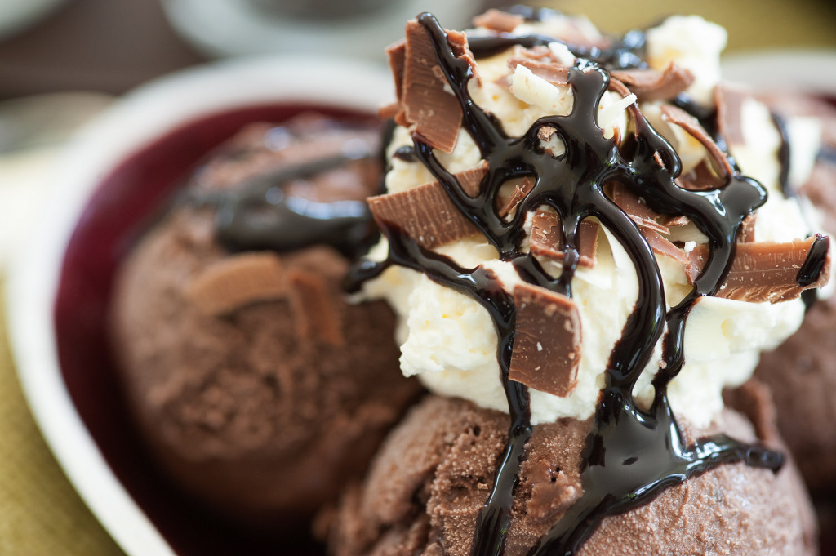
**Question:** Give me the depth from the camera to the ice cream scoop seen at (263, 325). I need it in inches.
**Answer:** It's 5.8 in away.

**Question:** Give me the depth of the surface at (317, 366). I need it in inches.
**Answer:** It's 5.7 in away.

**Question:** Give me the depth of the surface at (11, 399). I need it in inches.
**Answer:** It's 5.8 in away.

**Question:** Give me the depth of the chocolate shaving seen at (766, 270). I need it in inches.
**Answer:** It's 4.7 in away.

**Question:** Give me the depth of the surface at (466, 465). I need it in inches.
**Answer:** It's 4.8 in away.

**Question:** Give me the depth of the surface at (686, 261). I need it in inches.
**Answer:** It's 4.6 in away.

